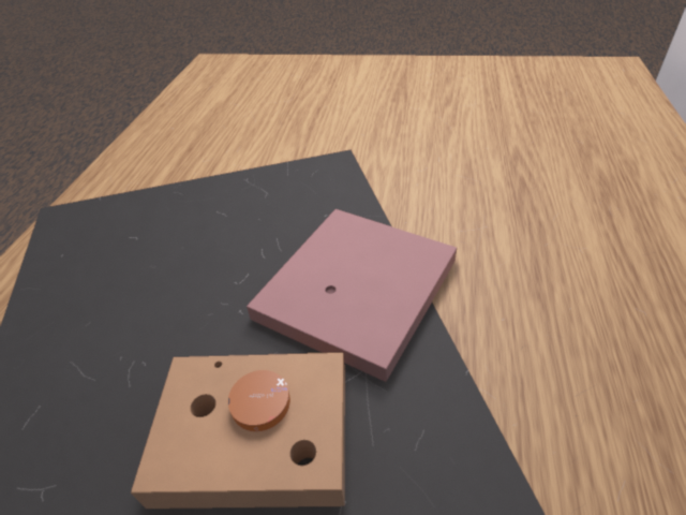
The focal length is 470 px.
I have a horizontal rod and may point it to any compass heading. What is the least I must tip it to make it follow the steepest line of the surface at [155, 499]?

About 90 deg.

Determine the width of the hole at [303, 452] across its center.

About 2 cm.

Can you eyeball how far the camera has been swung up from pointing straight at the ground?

About 46 deg.

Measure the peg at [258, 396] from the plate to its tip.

About 1 cm.

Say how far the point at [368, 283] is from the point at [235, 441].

About 18 cm.

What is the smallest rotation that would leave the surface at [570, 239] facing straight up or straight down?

About 0 deg.

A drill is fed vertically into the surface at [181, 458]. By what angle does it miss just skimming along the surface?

About 90 deg.

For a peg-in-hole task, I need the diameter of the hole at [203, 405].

About 2 cm.

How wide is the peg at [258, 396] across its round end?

About 4 cm.

